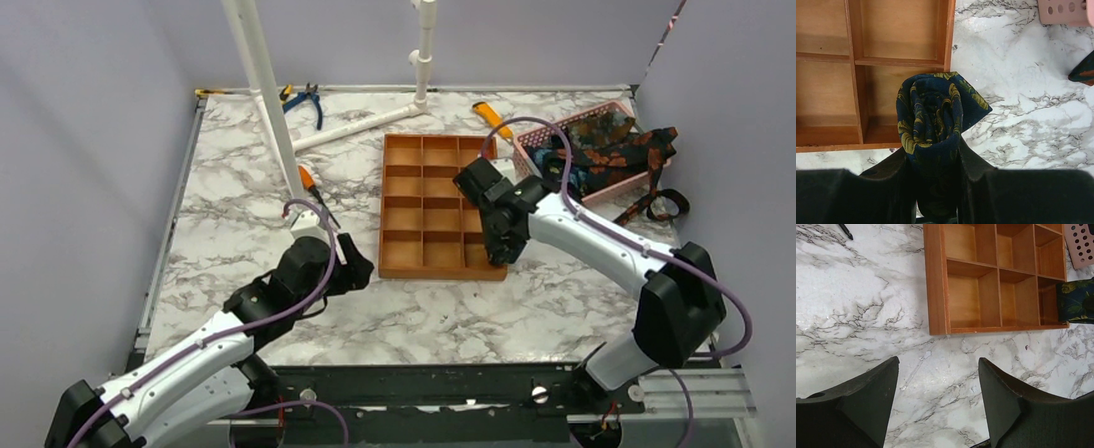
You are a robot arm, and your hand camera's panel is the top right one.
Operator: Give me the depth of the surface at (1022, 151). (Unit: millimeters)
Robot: It's roughly 305 mm from the lens.
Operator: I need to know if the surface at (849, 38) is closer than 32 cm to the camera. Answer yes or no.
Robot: yes
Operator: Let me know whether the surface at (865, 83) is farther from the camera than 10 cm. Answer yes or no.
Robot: yes
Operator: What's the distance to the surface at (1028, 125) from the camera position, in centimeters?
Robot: I'd say 28.6 cm.
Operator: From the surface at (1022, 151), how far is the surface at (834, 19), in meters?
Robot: About 0.313 m, straight-line.
